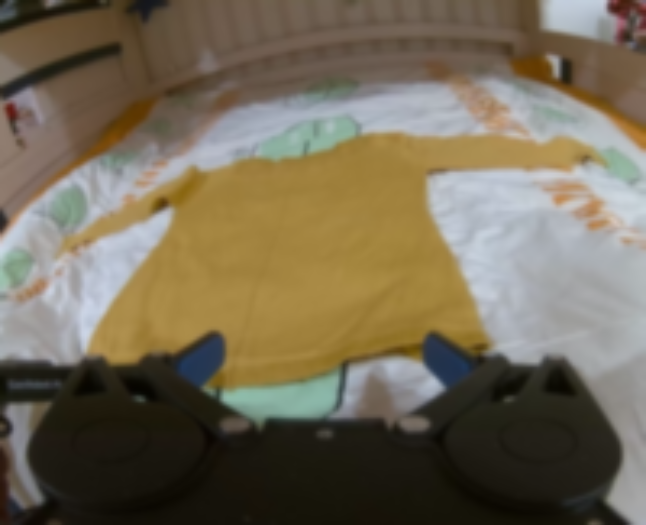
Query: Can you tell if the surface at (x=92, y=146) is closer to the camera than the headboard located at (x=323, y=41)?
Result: yes
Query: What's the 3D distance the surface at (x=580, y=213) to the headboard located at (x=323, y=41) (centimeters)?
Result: About 120.2 centimeters, straight-line.
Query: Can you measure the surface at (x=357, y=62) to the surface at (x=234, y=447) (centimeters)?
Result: I get 135.1 centimeters.
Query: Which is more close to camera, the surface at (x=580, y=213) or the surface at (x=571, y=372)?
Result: That's the surface at (x=571, y=372).
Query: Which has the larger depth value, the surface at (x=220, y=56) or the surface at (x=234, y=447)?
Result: The surface at (x=220, y=56) is the more distant one.
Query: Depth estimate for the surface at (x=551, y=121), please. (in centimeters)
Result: 48.3 centimeters from the camera.
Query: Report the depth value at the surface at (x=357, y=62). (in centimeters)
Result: About 107.1 centimeters.
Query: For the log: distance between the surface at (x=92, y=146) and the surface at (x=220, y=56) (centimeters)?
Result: approx 68.0 centimeters
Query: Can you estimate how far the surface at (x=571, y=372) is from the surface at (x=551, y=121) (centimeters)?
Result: Somewhere around 70.0 centimeters.
